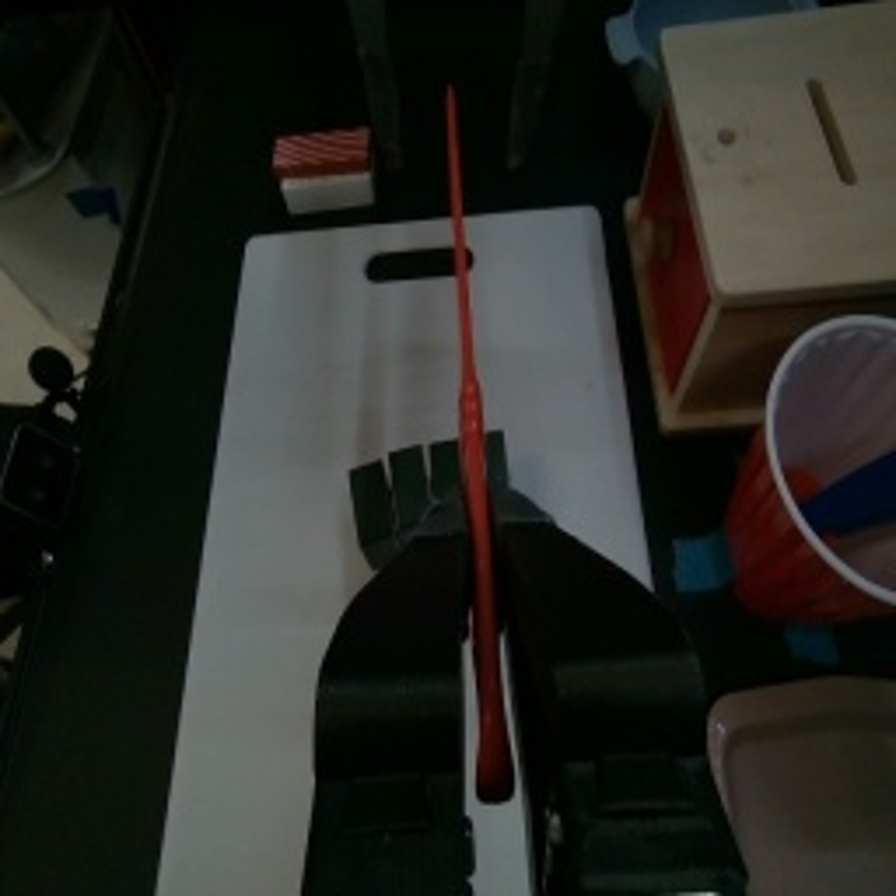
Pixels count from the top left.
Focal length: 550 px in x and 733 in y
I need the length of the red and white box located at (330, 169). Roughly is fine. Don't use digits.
Three inches.
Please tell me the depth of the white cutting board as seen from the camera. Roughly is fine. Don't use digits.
Fifteen inches.
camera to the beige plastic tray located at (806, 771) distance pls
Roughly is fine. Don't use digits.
Eleven inches.
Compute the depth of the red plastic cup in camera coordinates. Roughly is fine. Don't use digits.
Eleven inches.
